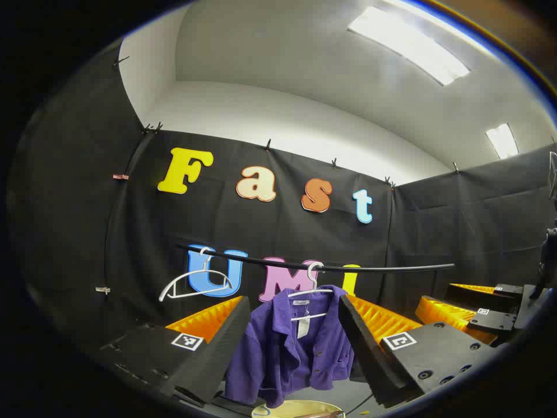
Depth-wise, the spot at pixel (322,228) or the spot at pixel (379,141): which comes first?
=> the spot at pixel (322,228)
Say how far the spot at pixel (389,179) is from the spot at pixel (322,228).
=> 0.903m
Next: the spot at pixel (411,152) or the spot at pixel (389,179), which is closer to the camera?
=> the spot at pixel (389,179)
What's the distance from my viewpoint to the spot at pixel (325,278)?
=> 0.973m
What's the depth to the spot at pixel (153,160)?
=> 0.966m
